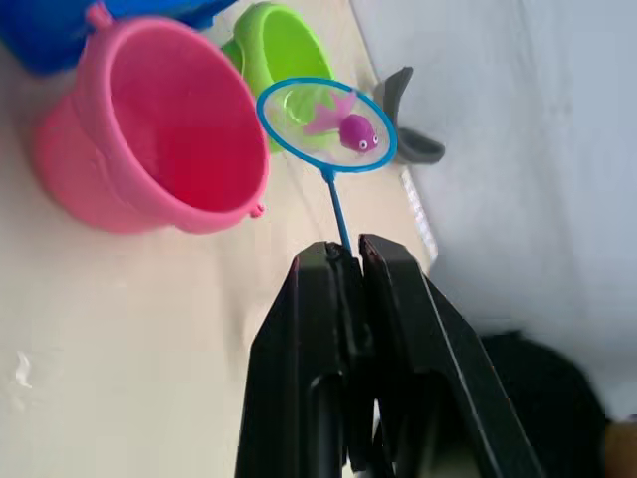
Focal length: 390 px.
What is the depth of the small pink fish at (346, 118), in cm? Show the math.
Physical size ≈ 3.5 cm
Edge pixels: (316, 107), (372, 127)
Size in pixels = √((372 − 316)² + (127 − 107)²) = 59 px
Distance from the camera = focal length × physical size ÷ size in pixels = 390 × 3.5 ÷ 59 = 23.1 cm
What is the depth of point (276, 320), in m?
0.066
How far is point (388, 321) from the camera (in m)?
0.063
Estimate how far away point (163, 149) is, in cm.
27.2
